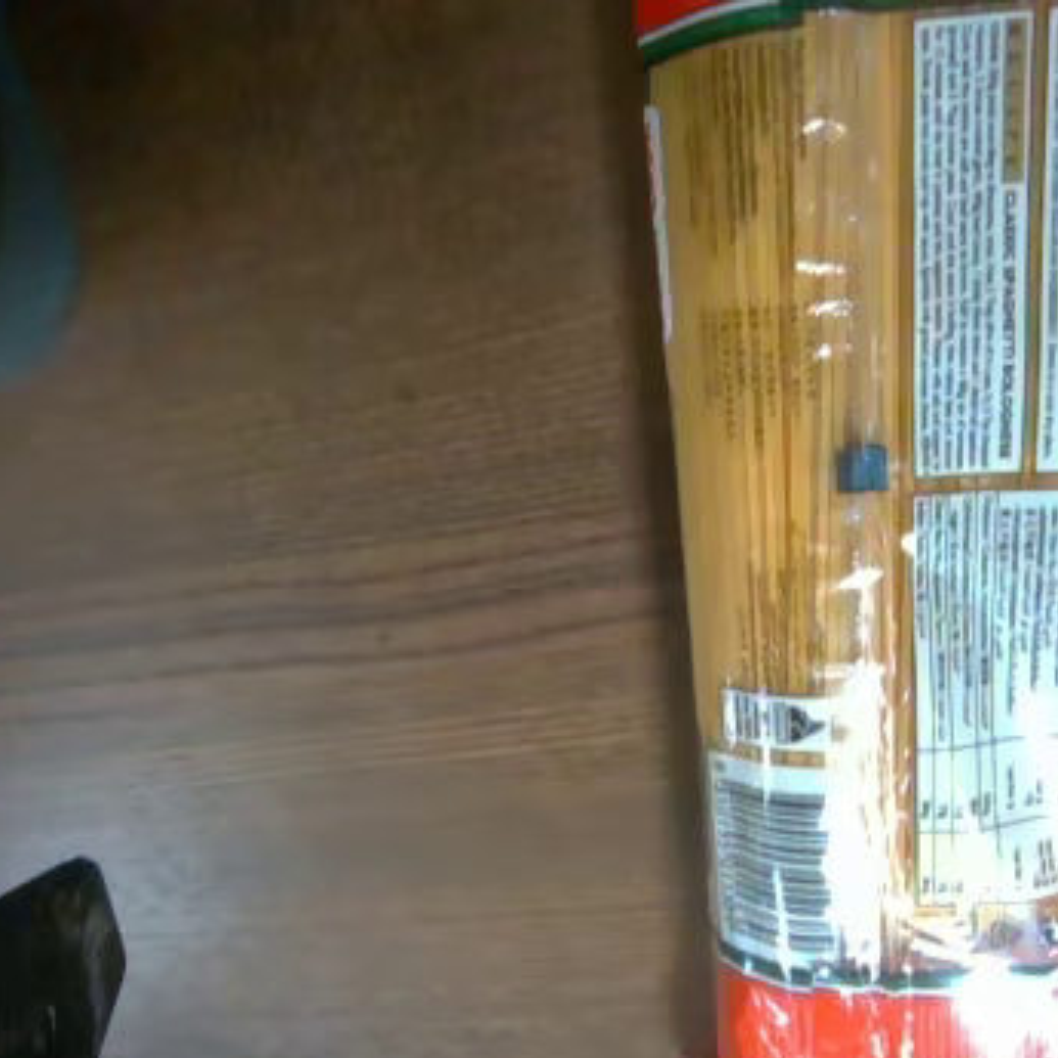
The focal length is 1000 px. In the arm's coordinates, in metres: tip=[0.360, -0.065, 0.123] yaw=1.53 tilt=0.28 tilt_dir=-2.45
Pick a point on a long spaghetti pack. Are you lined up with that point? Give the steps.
Long spaghetti pack: pixel (909, 553)
Where the gripper would land: (714, 616)
Offset right in the image: about 0.035 m
Offset up in the image: about 0.015 m
Image right, in the arm's axes = (cos(yaw), sin(yaw)) = (cos(1.53), sin(1.53)) = (0.041, 0.999)
Image up, in the arm's axes = (-sin(yaw), cos(yaw)) = (-0.999, 0.041)
Move = offset right * image right + offset up * image up = 0.035 * (0.041, 0.999) + 0.015 * (-0.999, 0.041) = (-0.014, 0.036) m
New position = tip + move = (0.360, -0.065) + (-0.014, 0.036) = (0.346, -0.029) m
Length of the move = sqrt((-0.014)^2 + 0.036^2) = 0.039 m
Lined up (within 0.02 m)? 0.039 >= 0.02, so no
